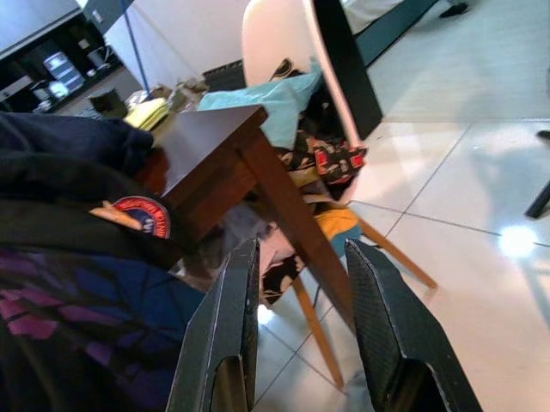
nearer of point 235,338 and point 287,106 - point 235,338
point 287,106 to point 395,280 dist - 23 in
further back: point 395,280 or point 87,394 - point 87,394
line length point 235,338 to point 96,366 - 9 in
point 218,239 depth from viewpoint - 24 in
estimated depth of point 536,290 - 31 in
